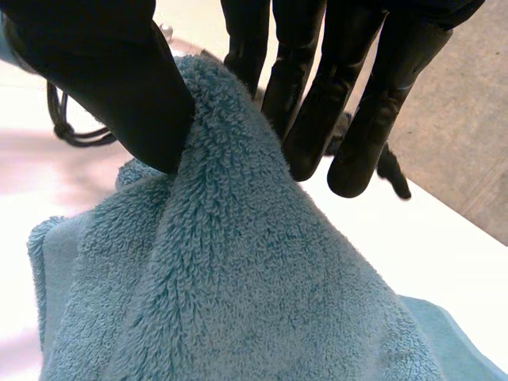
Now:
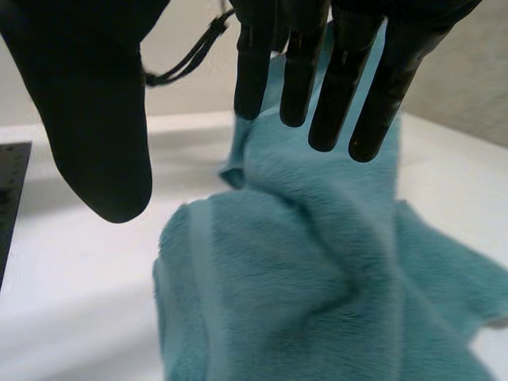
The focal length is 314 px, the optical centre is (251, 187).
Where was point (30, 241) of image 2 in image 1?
out of view
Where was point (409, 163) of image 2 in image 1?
[321, 182]
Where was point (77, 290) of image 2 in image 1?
out of view
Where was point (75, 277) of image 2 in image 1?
out of view
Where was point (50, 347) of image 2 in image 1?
out of view
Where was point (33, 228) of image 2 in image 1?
out of view
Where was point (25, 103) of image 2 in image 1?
out of view
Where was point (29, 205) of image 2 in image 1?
out of view
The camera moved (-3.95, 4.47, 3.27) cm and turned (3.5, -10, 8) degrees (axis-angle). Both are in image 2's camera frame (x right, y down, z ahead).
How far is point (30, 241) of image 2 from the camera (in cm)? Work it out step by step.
In image 1: out of view, so can't triangulate
Depth by eye ≈ 33.9 cm
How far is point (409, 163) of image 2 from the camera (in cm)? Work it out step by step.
In image 1: (321, 182)
Lens distortion: small
Corrected for the turn = (321, 182) rotated by (-3.5, 10, -8) degrees = (381, 187)
Shift in x = 381 - 409 = -28 px
Pixels from centre = 381 - 251 = 130 px
Depth = (focal length * move right - pixels from centre * move ahead) / shift = (314 * (-3.95) - 130 * 3.27) / (-28) = (-1240.3 - 425.1) / (-28) = -1665.4 / (-28) = 59.5 cm
